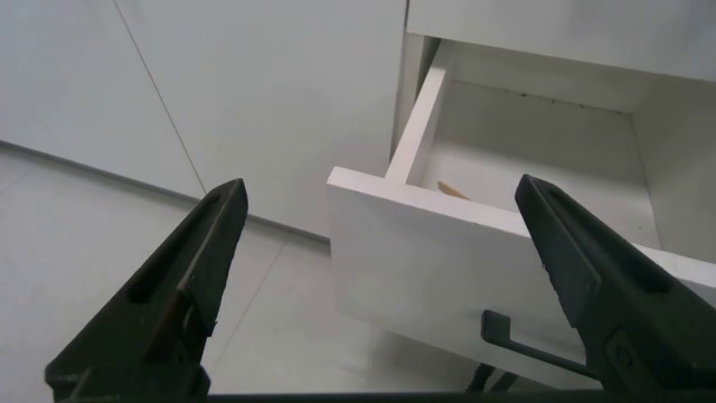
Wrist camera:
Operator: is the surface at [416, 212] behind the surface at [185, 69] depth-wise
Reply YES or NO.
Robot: NO
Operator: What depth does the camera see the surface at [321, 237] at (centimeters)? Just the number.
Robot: 81.1
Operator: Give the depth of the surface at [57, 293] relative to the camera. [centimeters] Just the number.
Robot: 75.3
